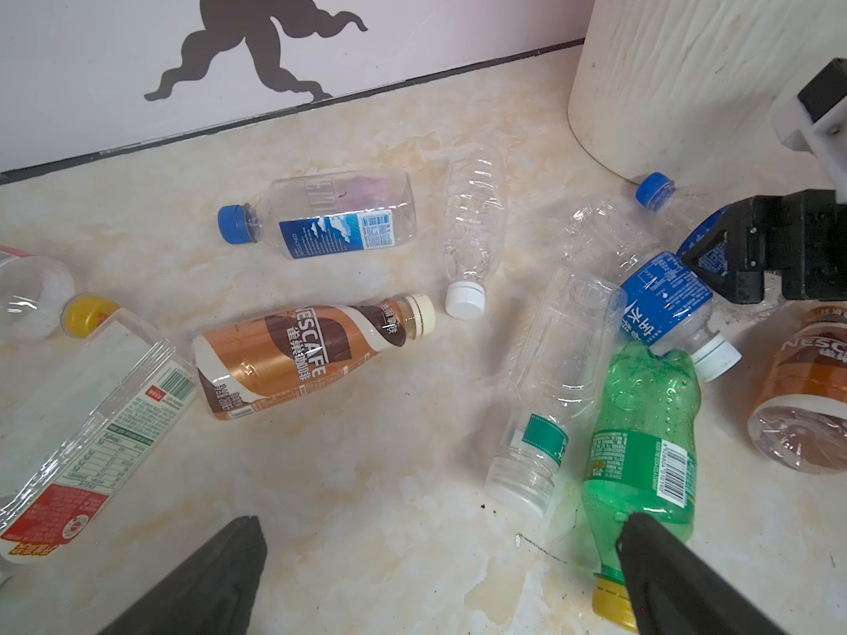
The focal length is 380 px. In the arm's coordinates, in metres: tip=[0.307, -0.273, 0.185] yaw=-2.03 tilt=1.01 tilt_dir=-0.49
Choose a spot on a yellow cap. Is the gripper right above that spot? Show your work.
Yellow cap: pixel (87, 312)
Spot straight below the gripper: (422, 558)
Gap right in the picture ~ -0.237 m
Gap up in the picture ~ 0.137 m
Picture right, in the arm's axes = (cos(yaw), sin(yaw)) = (cos(-2.03), sin(-2.03)) = (-0.443, -0.896)
Picture up, in the arm's axes = (-sin(yaw), cos(yaw)) = (0.896, -0.443)
Move = gap right * picture right + gap up * picture up = -0.237 * (-0.443, -0.896) + 0.137 * (0.896, -0.443) = (0.228, 0.152) m
Goal = tip + move = (0.307, -0.273) + (0.228, 0.152) = (0.535, -0.121) m
Length of the move = sqrt(0.228**2 + 0.152**2) = 0.274 m
Lined up (within 0.02 m)? 0.274 >= 0.02, so no
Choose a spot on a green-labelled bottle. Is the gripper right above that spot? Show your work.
Green-labelled bottle: pixel (641, 467)
Spot straight below the gripper: (422, 558)
Gap right in the picture ~ 0.125 m
Gap up in the picture ~ 0.041 m
Picture right, in the arm's axes = (cos(yaw), sin(yaw)) = (cos(-2.03), sin(-2.03)) = (-0.443, -0.896)
Picture up, in the arm's axes = (-sin(yaw), cos(yaw)) = (0.896, -0.443)
Move = gap right * picture right + gap up * picture up = 0.125 * (-0.443, -0.896) + 0.041 * (0.896, -0.443) = (-0.019, -0.130) m
Goal = tip + move = (0.307, -0.273) + (-0.019, -0.130) = (0.288, -0.403) m
Length of the move = sqrt((-0.019)**2 + (-0.130)**2) = 0.131 m
Lined up (within 0.02 m)? 0.131 >= 0.02, so no
